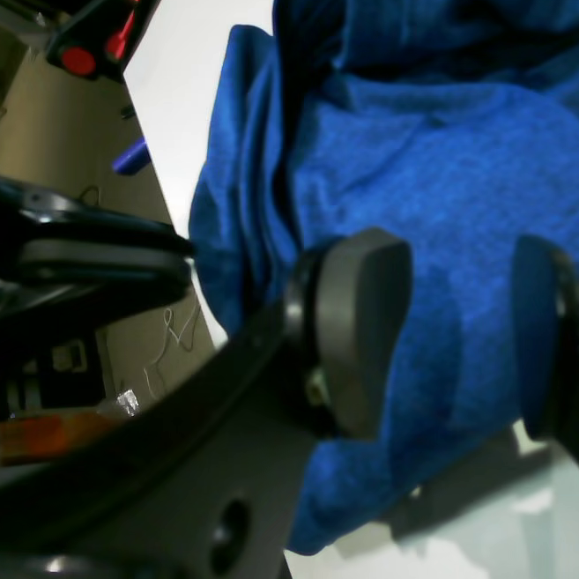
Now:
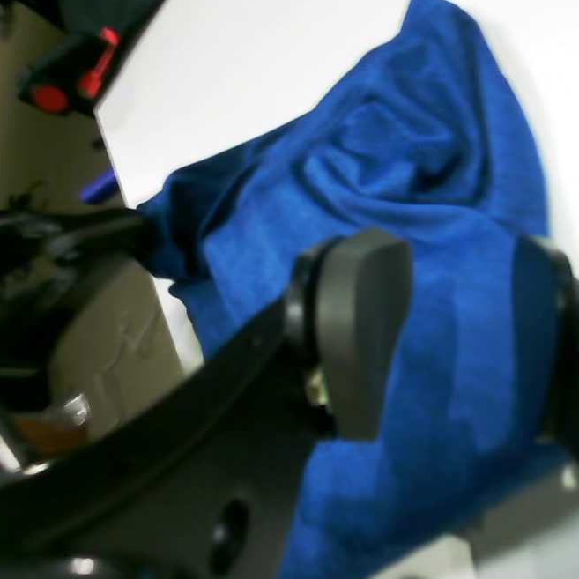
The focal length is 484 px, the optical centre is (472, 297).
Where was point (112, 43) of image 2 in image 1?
[136, 0]
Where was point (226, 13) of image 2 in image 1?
out of view
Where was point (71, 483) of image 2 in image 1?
on the gripper
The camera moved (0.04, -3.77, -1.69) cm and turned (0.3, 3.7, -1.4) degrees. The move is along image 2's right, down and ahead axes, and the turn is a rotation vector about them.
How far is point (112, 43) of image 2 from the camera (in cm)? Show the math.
Match in image 1: (136, 0)
Lens distortion: small
With the camera's turn undone = (136, 0) rotated by (-0.3, -3.7, 1.4) degrees = (97, -20)
Parallax in y = -20 − 43 = -63 px
Pixels from centre = -20 − 297 = -317 px
Depth = (focal length × move down − pixels from centre × move ahead) / parallax = (484 × (-3.77) − (-317) × (-1.69)) / (-63) = (-1824.68 − 535.73) / (-63) = -2360.41 / (-63) = 37.5 cm
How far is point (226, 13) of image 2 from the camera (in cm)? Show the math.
Match in image 1: out of view, so can't triangulate
Depth ≈ 30.3 cm
